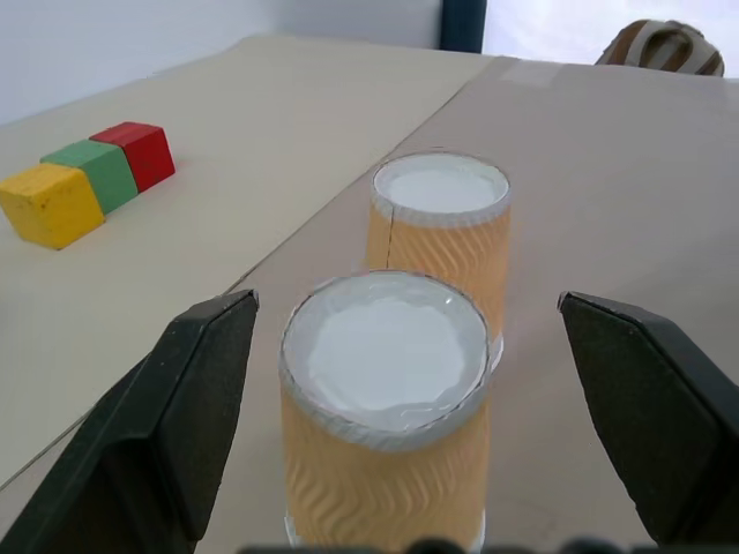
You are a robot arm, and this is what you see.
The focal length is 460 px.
Question: Compute the depth of the surface at 452,251 in camera coordinates.
Options: 40 millimeters | 165 millimeters | 64 millimeters | 103 millimeters
Answer: 165 millimeters

Question: So how far is the surface at 37,368 from the surface at 452,251?
Options: 85 millimeters | 131 millimeters | 203 millimeters | 55 millimeters
Answer: 203 millimeters

Question: Depth estimate for the surface at 37,368, please.
Options: 625 millimeters | 127 millimeters | 367 millimeters | 216 millimeters
Answer: 216 millimeters

Question: From the viewpoint of this shot, is the surface at 704,531 under 30 millimeters away?
Options: No | Yes
Answer: No

Question: camera to the surface at 416,224 distance pls
Options: 92 millimeters | 163 millimeters | 289 millimeters
Answer: 163 millimeters

